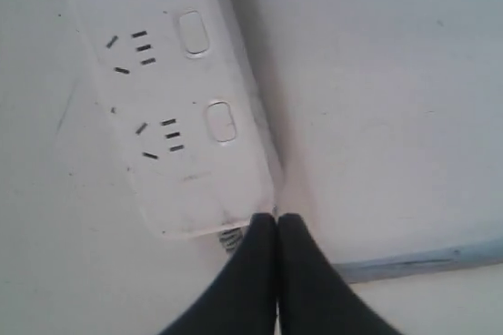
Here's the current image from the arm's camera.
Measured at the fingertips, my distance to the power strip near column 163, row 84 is 4.6in.
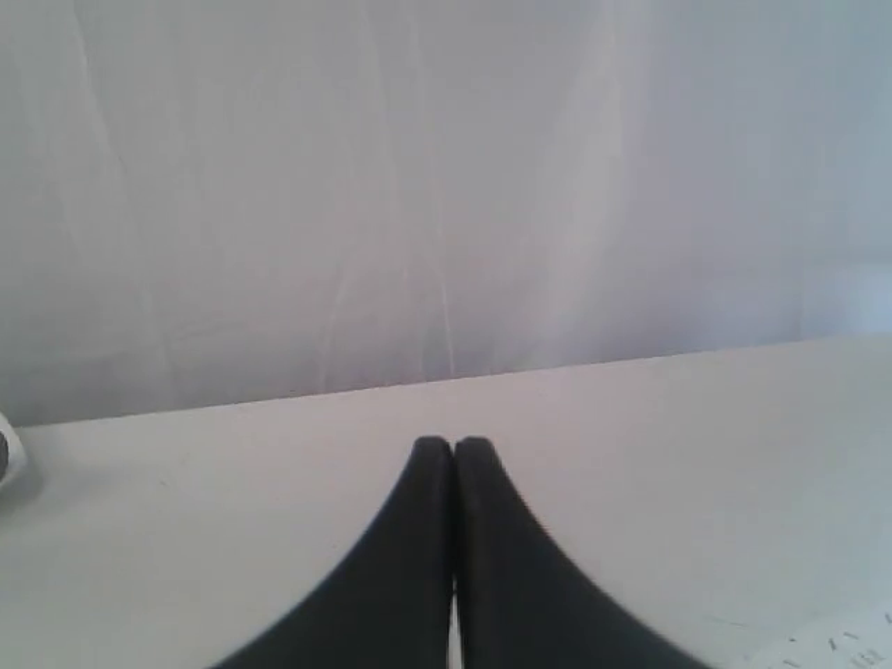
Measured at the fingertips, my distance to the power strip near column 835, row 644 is 13.9in.
